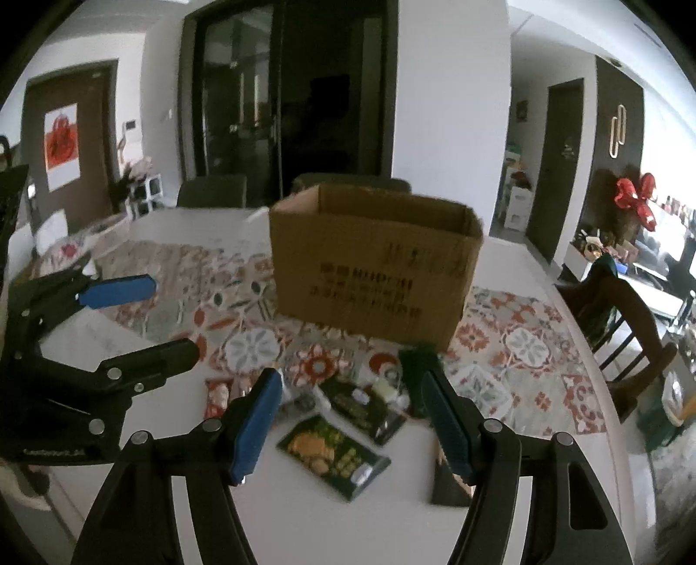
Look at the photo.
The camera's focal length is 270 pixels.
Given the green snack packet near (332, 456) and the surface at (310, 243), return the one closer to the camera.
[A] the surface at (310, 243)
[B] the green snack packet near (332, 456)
B
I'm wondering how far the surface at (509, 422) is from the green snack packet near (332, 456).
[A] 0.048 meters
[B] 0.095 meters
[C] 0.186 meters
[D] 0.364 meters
C
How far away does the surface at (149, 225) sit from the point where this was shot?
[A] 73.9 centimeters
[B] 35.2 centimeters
A
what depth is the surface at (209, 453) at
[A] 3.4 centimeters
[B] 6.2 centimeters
B
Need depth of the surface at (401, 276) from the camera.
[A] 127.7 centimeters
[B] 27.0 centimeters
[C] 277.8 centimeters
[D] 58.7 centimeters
B
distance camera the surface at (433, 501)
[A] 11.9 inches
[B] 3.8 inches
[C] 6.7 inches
C
